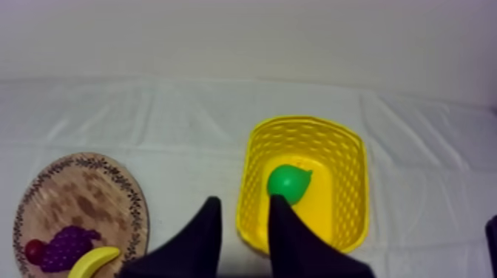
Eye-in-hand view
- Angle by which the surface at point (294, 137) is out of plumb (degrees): 5°
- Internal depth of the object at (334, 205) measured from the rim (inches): 4.0 inches
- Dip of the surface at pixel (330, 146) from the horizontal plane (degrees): 81°
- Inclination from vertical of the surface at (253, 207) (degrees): 20°
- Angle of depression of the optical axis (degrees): 59°
